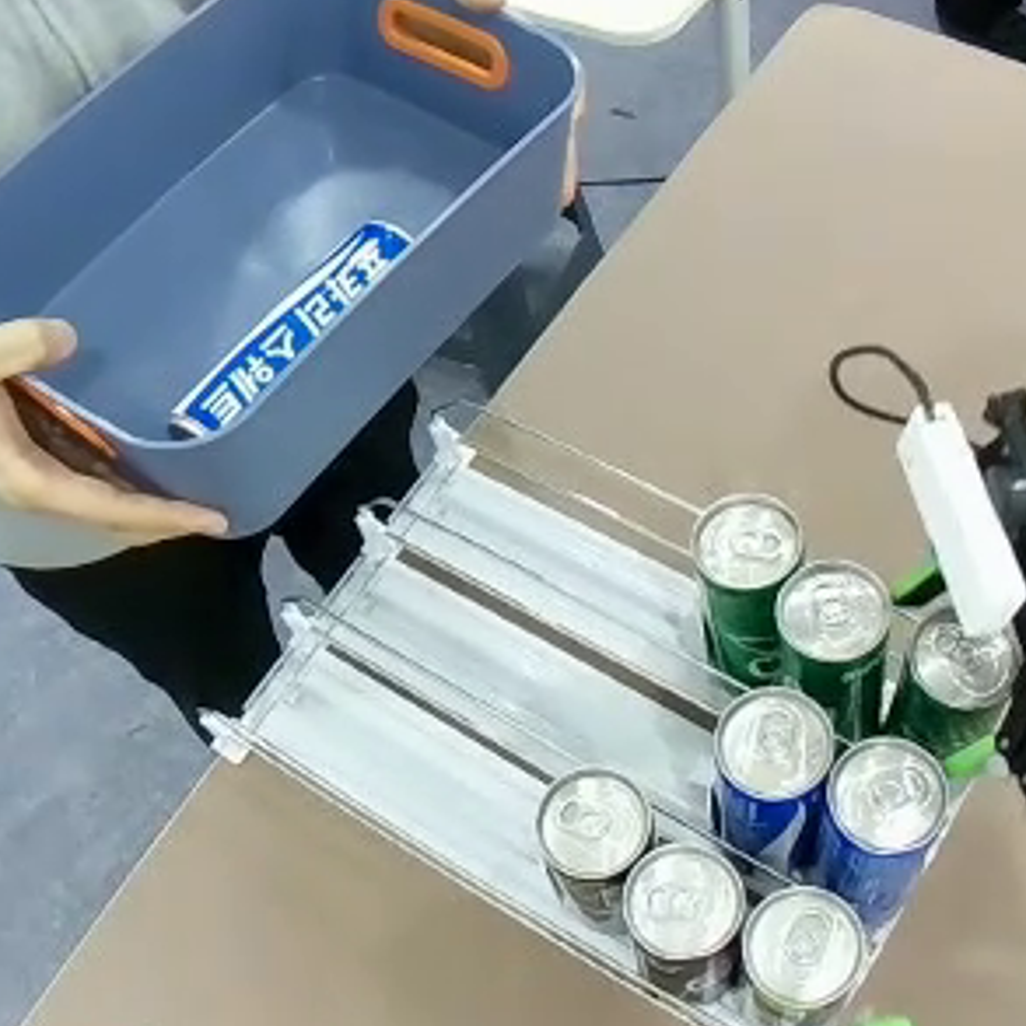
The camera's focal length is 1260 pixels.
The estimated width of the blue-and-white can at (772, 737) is 0.045 meters.
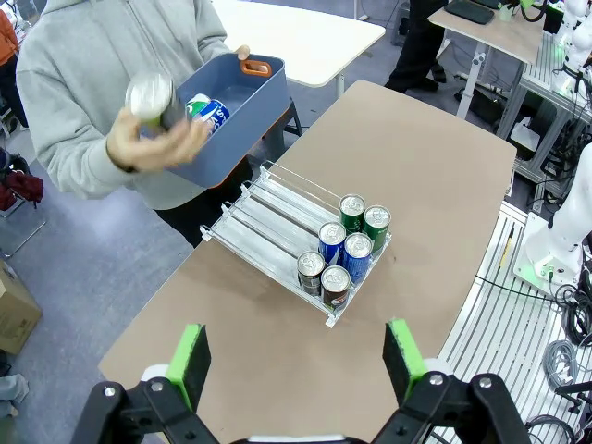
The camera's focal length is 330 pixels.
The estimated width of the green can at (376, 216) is 0.045 meters.
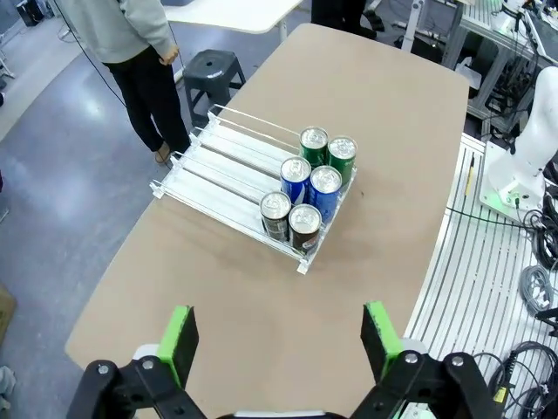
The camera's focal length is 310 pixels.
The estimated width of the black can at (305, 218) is 0.046 meters.
